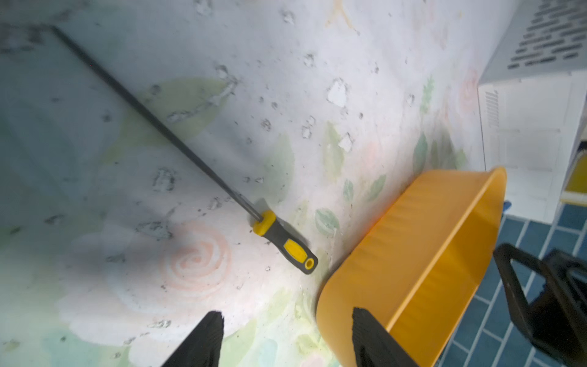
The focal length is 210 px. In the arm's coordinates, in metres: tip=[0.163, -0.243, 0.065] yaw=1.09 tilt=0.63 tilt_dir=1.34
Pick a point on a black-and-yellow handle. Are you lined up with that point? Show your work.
Black-and-yellow handle: at (267, 228)
Where the gripper would land if it went straight down: (243, 253)
Offset right in the image ≈ 0.014 m
Offset up in the image ≈ 0.017 m
Image right, in the arm's axes = (cos(yaw), sin(yaw)) = (cos(1.09), sin(1.09)) = (0.462, 0.887)
Image up, in the arm's axes = (-sin(yaw), cos(yaw)) = (-0.887, 0.462)
Move = offset right × image right + offset up × image up = 0.014 × (0.462, 0.887) + 0.017 × (-0.887, 0.462) = (-0.009, 0.020) m
Target = tip + move = (0.163, -0.243) + (-0.009, 0.020) = (0.154, -0.223) m
Distance to move = √((-0.009)² + 0.020²) = 0.022 m
Lined up (within 0.02 m)? 0.022 ≥ 0.02, so no
